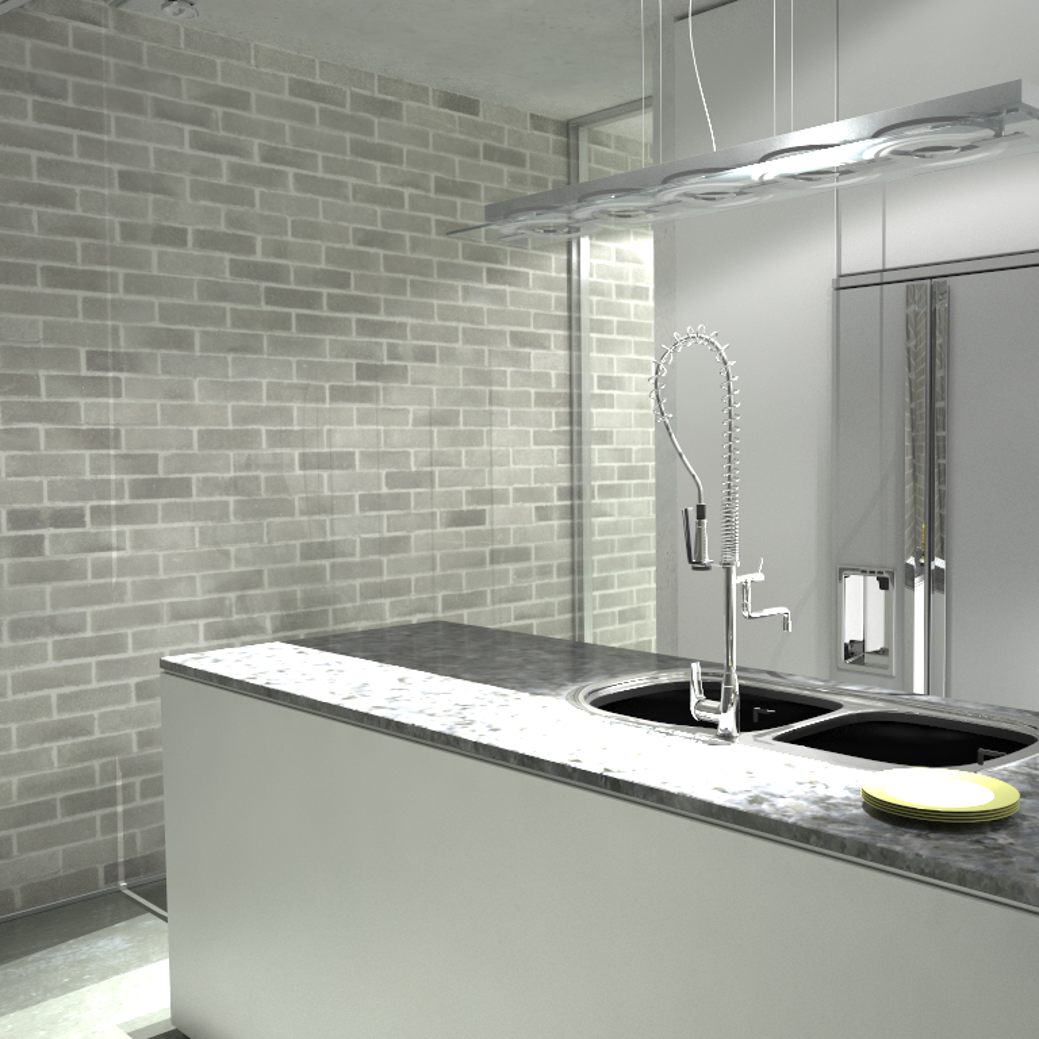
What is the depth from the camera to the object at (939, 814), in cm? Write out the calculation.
Edge pixels: (862, 799), (1018, 806)
Real size across the view ≈ 22.4 cm
Size in the image = √((1018 − 862)² + (806 − 799)²) = 156 px
Focal length ≈ 1200 px
Depth = focal length × real size / size in the image = 1200 × 22.4 / 156 = 172.3 cm
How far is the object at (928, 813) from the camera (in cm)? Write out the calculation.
Edge pixels: (864, 803), (1018, 809)
Real size across the view ≈ 22.1 cm
Size in the image = √((1018 − 864)² + (809 − 803)²) = 154 px
Depth = focal length × real size / size in the image = 1200 × 22.1 / 154 = 172.2 cm
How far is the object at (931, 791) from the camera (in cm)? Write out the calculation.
Edge pixels: (862, 788), (1015, 789)
Real size across the view ≈ 22.0 cm
Size in the image = √((1015 − 862)² + (789 − 788)²) = 153 px
Depth = focal length × real size / size in the image = 1200 × 22.0 / 153 = 172.5 cm
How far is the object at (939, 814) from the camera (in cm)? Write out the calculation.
Edge pixels: (864, 801), (1019, 806)
Real size across the view ≈ 22.3 cm
Size in the image = √((1019 − 864)² + (806 − 801)²) = 155 px
Depth = focal length × real size / size in the image = 1200 × 22.3 / 155 = 172.6 cm
